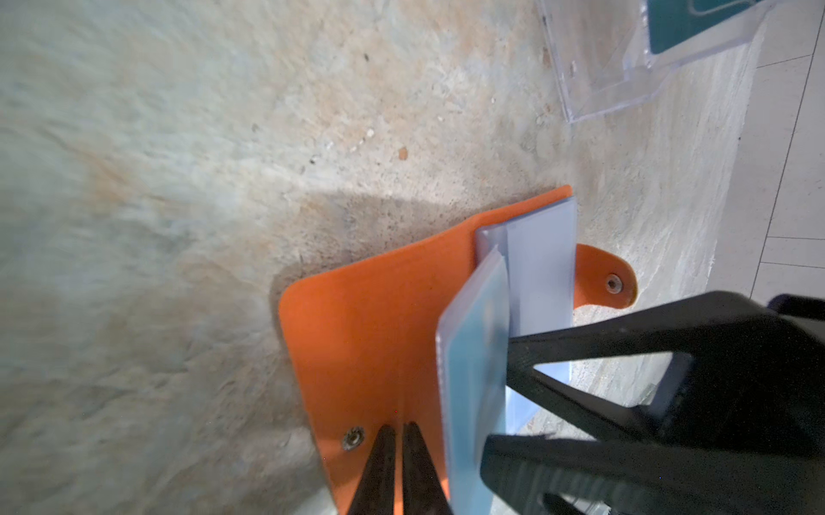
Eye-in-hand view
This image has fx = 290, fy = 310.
What left/right and up/down correction puts the teal credit card near (677, 18) dead ahead of the jaws?
a) left: 0.11 metres / down: 0.12 metres
b) left: 0.11 metres / up: 0.12 metres
c) right: 0.11 metres / down: 0.12 metres
d) right: 0.11 metres / up: 0.12 metres
Answer: d)
Report the distance the teal credit card near (677, 18) lies ahead of the fingertips along the gripper's heading.
a) 0.43 metres
b) 0.08 metres
c) 0.25 metres
d) 0.14 metres
Answer: b)
